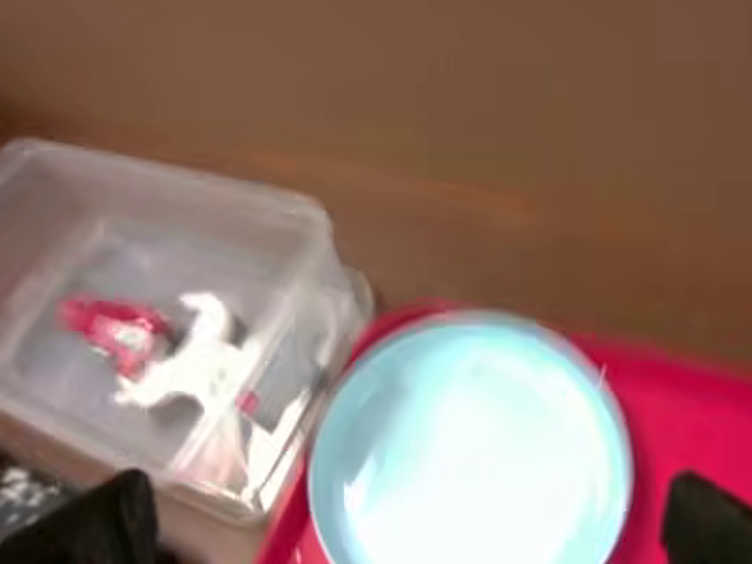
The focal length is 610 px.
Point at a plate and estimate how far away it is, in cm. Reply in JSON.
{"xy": [472, 472], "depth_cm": 36.5}
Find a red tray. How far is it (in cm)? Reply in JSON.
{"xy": [751, 431], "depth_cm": 34.5}
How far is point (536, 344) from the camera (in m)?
0.382
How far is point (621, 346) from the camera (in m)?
0.376
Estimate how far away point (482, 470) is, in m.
0.364
